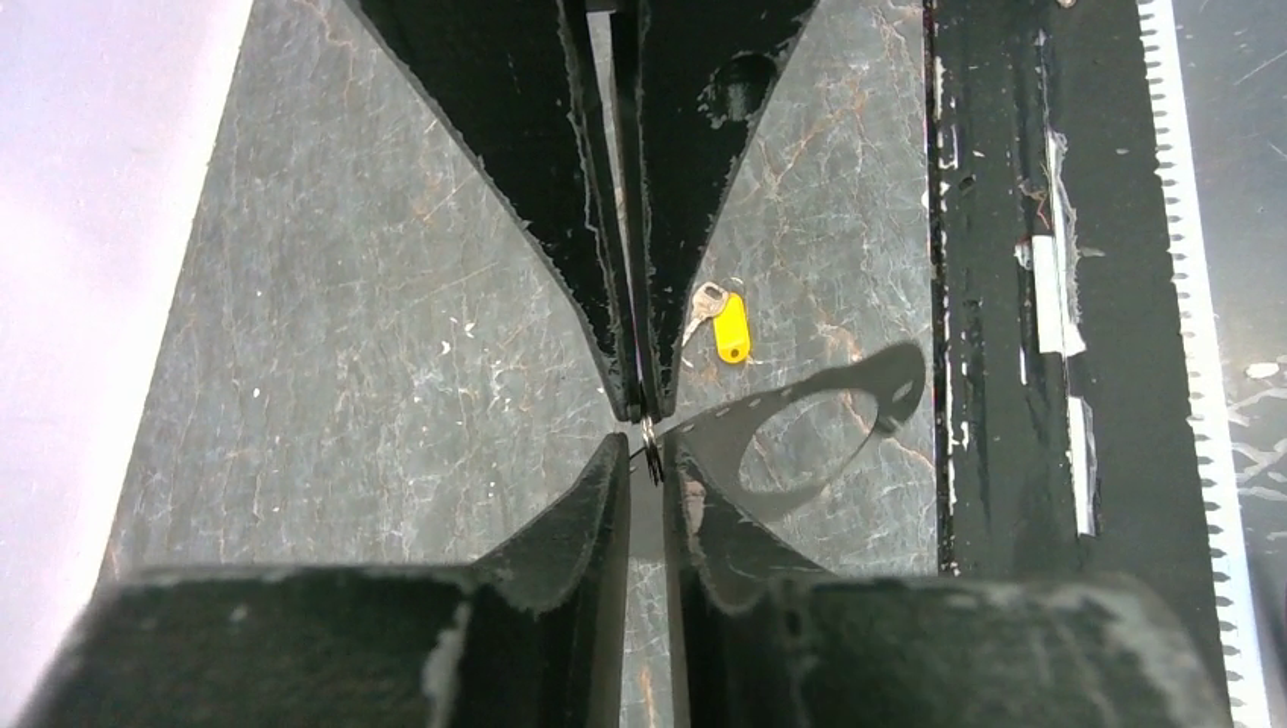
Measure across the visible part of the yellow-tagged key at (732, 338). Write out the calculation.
True span ≈ 4.1 cm
Opposite edges: (727, 301), (736, 363)
Span in pixels = sqrt((736 - 727)^2 + (363 - 301)^2) = 63 px
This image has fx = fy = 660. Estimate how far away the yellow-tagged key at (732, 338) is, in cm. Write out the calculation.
Distance = focal length * true span / span in pixels = 660 * 4.1 / 63 = 43.0 cm
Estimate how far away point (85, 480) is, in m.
0.603
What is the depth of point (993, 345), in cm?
36.9
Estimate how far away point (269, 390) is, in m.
0.568
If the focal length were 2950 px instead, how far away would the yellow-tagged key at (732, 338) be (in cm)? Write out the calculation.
Distance = focal length * true span / span in pixels = 2950 * 4.1 / 63 = 192.0 cm
